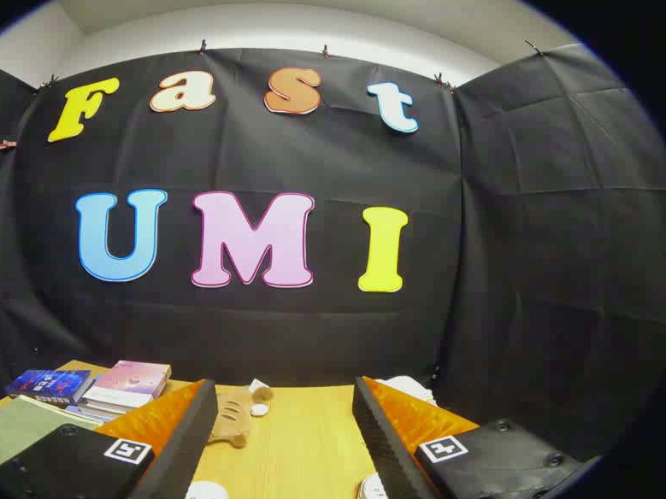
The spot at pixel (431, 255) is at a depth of 954 mm.
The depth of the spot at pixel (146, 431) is 65 mm.
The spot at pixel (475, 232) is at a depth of 954 mm.
